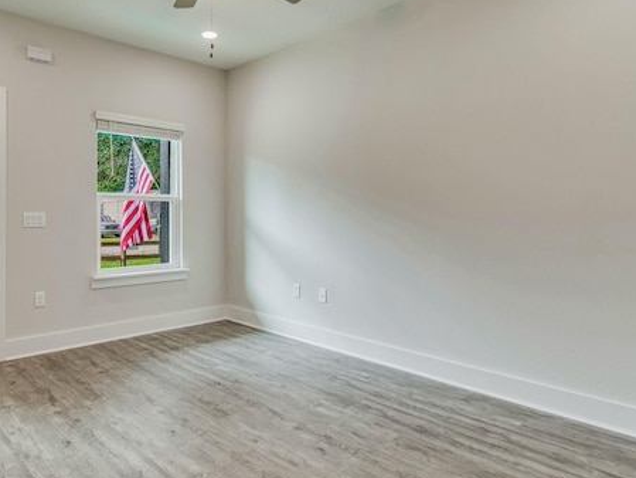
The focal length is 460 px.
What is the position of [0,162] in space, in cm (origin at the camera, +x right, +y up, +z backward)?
(-244, 59, -331)

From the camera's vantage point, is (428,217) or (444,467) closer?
(444,467)

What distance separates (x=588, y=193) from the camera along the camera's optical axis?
2.77 meters

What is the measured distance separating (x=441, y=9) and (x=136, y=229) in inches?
127

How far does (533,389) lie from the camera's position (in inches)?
118

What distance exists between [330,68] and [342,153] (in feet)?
2.47

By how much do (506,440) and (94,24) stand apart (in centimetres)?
409

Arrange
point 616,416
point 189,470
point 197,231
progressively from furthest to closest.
1. point 197,231
2. point 616,416
3. point 189,470

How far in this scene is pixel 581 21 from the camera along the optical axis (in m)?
2.74

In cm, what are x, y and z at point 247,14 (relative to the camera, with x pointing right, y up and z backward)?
(-56, 175, -351)

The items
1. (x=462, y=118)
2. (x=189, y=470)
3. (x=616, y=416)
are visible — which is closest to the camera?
(x=189, y=470)

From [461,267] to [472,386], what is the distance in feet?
2.58

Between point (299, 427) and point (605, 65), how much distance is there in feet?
8.47

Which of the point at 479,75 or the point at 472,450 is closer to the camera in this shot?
the point at 472,450

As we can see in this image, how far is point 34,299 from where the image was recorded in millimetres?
3584

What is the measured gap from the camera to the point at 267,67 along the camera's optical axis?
4487 millimetres

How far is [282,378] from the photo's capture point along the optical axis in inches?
131

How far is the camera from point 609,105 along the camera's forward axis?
8.76ft

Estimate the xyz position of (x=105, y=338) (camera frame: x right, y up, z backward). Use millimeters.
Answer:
(-1906, -887, -4013)

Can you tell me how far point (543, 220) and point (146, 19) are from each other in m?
3.22

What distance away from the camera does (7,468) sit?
6.59ft

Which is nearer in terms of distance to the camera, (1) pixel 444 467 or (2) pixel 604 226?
(1) pixel 444 467

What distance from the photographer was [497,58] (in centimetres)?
306
